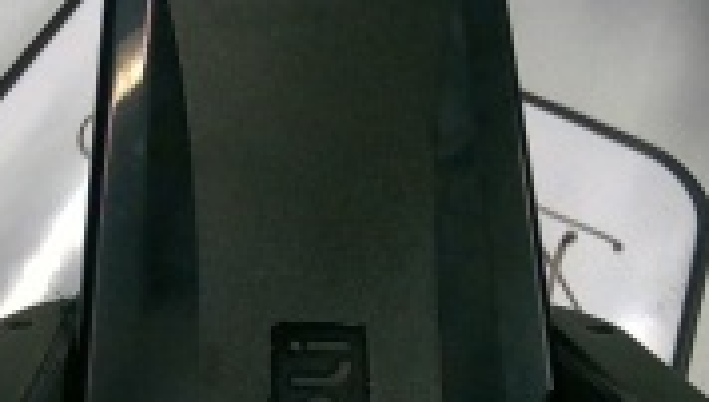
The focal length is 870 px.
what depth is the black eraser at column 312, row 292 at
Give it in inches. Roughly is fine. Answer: 3 inches.
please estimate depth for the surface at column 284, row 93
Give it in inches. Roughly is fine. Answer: 3 inches.
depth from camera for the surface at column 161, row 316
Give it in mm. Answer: 76 millimeters.
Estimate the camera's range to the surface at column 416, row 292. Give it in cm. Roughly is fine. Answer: 8 centimeters.
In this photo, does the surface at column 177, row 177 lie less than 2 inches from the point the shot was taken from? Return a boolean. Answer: False
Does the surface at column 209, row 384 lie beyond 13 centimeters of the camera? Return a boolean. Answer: False
